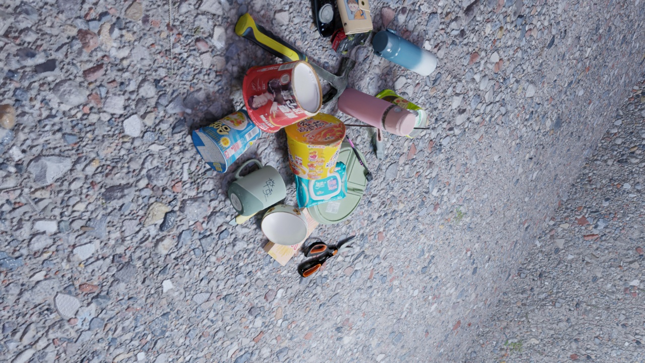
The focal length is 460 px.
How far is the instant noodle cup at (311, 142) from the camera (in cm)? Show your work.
Edges: (318, 112), (318, 179)
Real size across the line of sight ≈ 15.2 cm
Apparent size = 179 − 112 = 67 px
Depth = focal length × real size ÷ apparent size = 460 × 15.2 ÷ 67 = 104.4 cm
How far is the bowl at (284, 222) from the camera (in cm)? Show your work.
Edges: (260, 224), (307, 224)
Real size across the line of sight ≈ 11.3 cm
Apparent size = 307 − 260 = 47 px
Depth = focal length × real size ÷ apparent size = 460 × 11.3 ÷ 47 = 110.6 cm
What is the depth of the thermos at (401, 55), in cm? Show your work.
Edges: (373, 37), (435, 68)
Real size across the line of sight ≈ 17.7 cm
Apparent size = √((435 − 373)² + (68 − 37)²) = 69 px
Depth = focal length × real size ÷ apparent size = 460 × 17.7 ÷ 69 = 118.0 cm
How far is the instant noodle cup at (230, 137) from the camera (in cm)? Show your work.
Edges: (202, 157), (252, 121)
Real size across the line of sight ≈ 12.2 cm
Apparent size = √((252 − 202)² + (157 − 121)²) = 62 px
Depth = focal length × real size ÷ apparent size = 460 × 12.2 ÷ 62 = 90.5 cm
